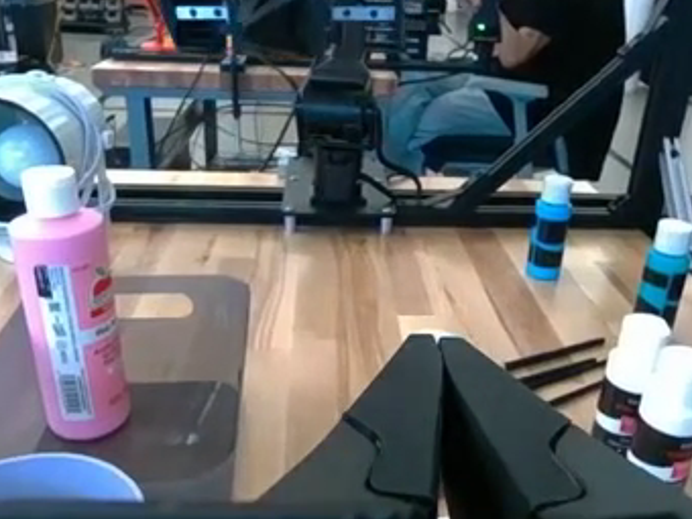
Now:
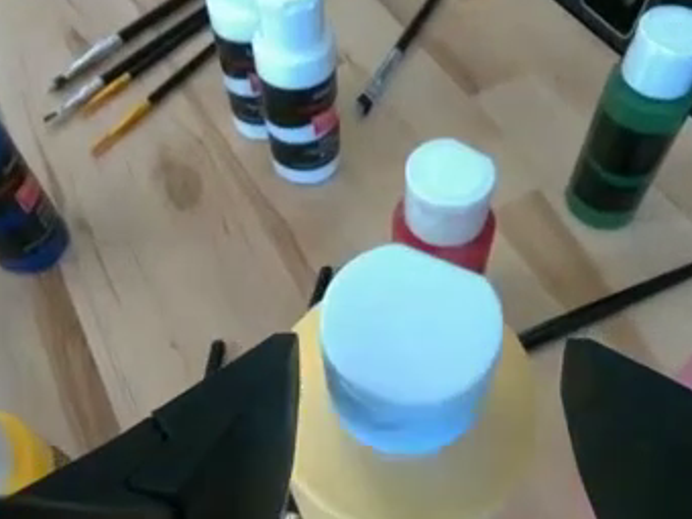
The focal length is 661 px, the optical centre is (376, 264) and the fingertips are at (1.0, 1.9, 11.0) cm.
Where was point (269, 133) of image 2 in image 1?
[632, 462]
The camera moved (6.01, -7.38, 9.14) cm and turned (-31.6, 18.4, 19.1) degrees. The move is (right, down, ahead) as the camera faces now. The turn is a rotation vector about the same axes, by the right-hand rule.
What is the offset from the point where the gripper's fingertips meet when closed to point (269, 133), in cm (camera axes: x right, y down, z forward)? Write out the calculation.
Match in image 1: (632, 462)
Lens distortion: small
Without the rotation = (632, 462) rotated by (31.6, -18.4, -19.1) degrees = (396, 35)
Disparity in x = 396 - 269 = 127 px
Pixels from centre = 396 - 376 = 20 px
Depth = (focal length * move right - pixels from centre * move ahead) / disparity = (661 * 6.01 - 20 * 9.14) / 127 = (3972.61 - 182.8) / 127 = 3789.81 / 127 = 29.8 cm
Right of the camera = (x - centre x) * depth / focal length = (269 - 376) * 29.8 / 661 = -4.8 cm
Down from the camera = (y - centre y) * depth / focal length = (133 - 264) * 29.8 / 661 = -5.9 cm
From the fingertips = (right, down, depth) - fingertips = (-4.8, -5.9, 29.8) - (1.0, 1.9, 11.0) = (-5.8, -7.8, 18.8) cm
Between the fingers? no
